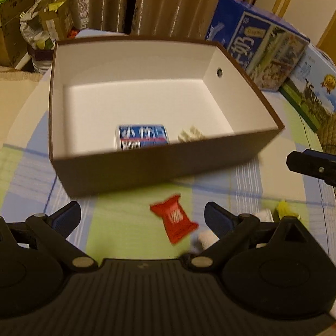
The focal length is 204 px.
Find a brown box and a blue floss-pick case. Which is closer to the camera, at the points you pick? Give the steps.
Brown box: pixel (147, 169), depth ≈ 25.8 cm
Blue floss-pick case: pixel (141, 136), depth ≈ 32.1 cm
Compare the depths: 25.8 < 32.1
Closer to the camera: brown box
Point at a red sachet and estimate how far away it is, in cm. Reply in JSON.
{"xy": [173, 218], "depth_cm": 27.2}
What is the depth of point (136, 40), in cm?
34.4
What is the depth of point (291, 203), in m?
0.34
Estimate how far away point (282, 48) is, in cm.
38.0
